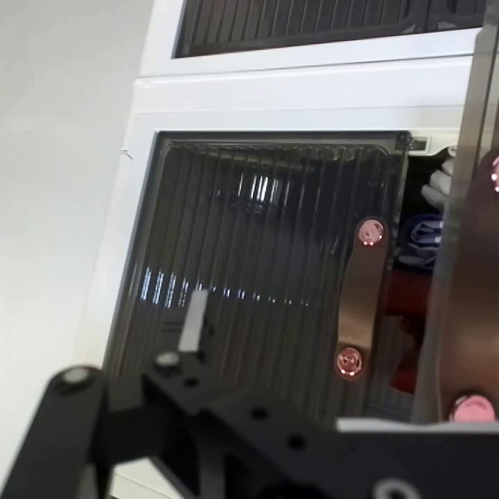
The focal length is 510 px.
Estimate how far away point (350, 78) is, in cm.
31.6
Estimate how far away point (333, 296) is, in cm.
30.4
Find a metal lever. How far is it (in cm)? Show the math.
Pixel: (362, 295)
Opposite edges: (352, 379), (371, 218)
Size in the image = √((371 − 352)² + (379 − 218)²) = 162 px
True size ≈ 9.2 cm
Depth = focal length × true size ÷ size in the image = 510 × 9.2 ÷ 162 = 29.0 cm
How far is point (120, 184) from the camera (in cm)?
39.5
